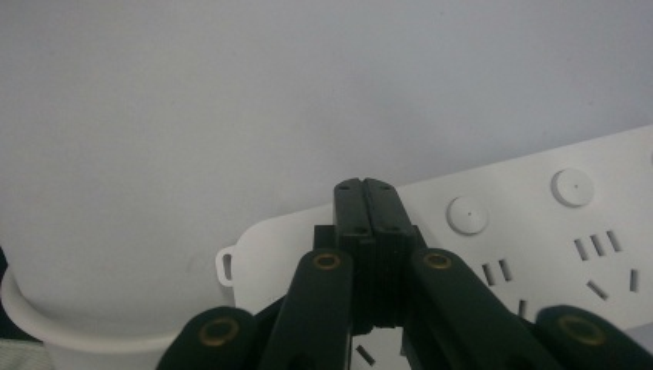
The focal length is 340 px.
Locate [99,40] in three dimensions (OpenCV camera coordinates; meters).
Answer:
(-0.123, -0.078, 0.180)

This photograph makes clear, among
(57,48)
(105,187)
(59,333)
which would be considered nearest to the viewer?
(59,333)

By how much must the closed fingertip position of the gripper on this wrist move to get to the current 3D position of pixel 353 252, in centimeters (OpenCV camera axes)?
(-0.3, 0.8, -3.8)

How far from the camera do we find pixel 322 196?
0.16 meters

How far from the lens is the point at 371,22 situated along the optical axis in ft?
0.61

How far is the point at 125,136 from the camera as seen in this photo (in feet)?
0.54

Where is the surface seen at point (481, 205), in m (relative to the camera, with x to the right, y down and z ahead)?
(0.058, 0.008, 0.124)

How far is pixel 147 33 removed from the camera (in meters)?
0.18

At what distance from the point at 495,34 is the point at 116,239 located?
21.9 centimetres

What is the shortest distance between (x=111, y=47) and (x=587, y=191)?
0.23 m

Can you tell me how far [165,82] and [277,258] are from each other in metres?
0.12

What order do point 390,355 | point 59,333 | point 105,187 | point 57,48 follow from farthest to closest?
point 57,48
point 105,187
point 59,333
point 390,355

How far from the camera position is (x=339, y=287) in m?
0.06

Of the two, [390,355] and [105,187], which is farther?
[105,187]

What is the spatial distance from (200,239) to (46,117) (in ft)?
0.34

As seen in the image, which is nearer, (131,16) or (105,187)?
(105,187)

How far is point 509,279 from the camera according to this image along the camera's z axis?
0.12 metres

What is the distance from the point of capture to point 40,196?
0.16 m

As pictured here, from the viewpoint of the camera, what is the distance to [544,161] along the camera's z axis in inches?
5.12

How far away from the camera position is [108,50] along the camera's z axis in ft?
0.59

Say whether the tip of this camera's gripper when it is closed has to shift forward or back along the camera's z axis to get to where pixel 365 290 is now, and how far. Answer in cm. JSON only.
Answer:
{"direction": "back", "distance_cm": 3.8}

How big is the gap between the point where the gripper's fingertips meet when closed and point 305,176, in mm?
52

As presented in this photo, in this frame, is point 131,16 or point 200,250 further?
point 131,16

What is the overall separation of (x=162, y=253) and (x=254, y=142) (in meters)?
0.07

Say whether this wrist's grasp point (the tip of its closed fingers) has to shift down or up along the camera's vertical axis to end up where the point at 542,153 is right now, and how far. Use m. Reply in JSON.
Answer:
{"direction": "up", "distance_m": 0.019}

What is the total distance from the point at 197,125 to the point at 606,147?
17.9 cm

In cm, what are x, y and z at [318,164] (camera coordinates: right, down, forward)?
(-0.4, -1.0, 16.1)
